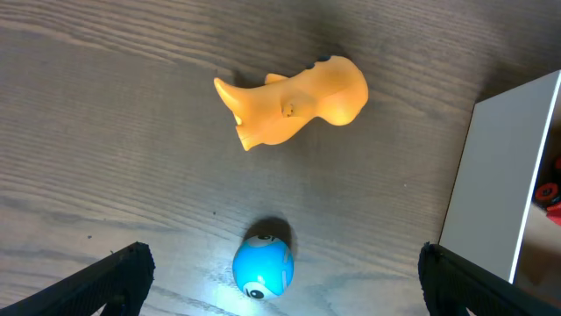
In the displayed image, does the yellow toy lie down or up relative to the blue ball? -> Up
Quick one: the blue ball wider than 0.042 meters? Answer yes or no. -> Yes
